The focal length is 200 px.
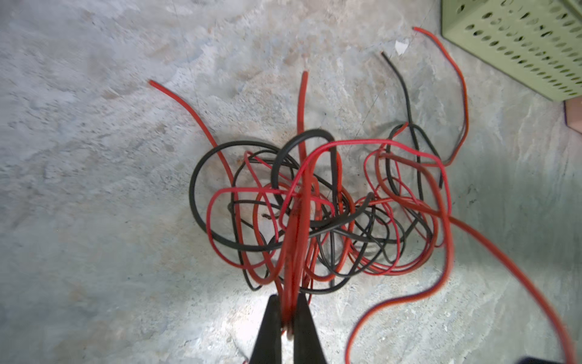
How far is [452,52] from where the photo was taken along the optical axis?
0.837 ft

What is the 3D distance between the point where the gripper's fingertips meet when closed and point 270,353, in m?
0.032

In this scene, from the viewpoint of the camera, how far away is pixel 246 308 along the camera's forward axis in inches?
5.76

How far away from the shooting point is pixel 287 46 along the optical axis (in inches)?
7.00

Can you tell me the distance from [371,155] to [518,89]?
0.296m

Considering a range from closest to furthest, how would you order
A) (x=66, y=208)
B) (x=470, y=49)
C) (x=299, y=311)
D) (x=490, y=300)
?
(x=299, y=311) < (x=66, y=208) < (x=490, y=300) < (x=470, y=49)

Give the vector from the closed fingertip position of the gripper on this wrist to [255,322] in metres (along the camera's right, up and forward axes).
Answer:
(-0.022, -0.040, 0.053)

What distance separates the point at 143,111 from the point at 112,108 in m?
0.017

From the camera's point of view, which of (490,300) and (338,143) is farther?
(490,300)

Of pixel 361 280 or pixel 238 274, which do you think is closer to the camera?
pixel 238 274

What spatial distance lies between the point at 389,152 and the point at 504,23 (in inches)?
7.51

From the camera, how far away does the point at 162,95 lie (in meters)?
0.141

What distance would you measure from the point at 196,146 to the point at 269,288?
11.1cm

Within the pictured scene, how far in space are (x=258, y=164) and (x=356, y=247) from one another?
0.108 metres

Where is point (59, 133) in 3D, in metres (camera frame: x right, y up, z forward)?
(-0.134, 0.030, 0.121)

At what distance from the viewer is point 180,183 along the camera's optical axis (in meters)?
0.140

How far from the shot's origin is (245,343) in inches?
5.66

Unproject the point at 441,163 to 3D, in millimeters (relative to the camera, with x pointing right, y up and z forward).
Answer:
(168, 25, 221)

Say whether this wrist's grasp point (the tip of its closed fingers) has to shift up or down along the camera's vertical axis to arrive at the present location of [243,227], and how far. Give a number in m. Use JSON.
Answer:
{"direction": "up", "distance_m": 0.023}

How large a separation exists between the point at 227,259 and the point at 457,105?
0.304 metres

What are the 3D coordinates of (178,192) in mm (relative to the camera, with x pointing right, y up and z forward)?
(-74, -3, 139)

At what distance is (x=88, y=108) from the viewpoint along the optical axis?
0.127 metres

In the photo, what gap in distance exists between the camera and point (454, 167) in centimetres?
23.6

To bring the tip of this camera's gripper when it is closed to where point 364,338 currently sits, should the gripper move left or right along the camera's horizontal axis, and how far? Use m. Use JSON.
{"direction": "right", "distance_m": 0.068}

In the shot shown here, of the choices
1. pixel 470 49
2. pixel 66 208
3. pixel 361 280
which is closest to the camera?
pixel 66 208

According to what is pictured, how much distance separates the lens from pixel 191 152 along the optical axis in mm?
144
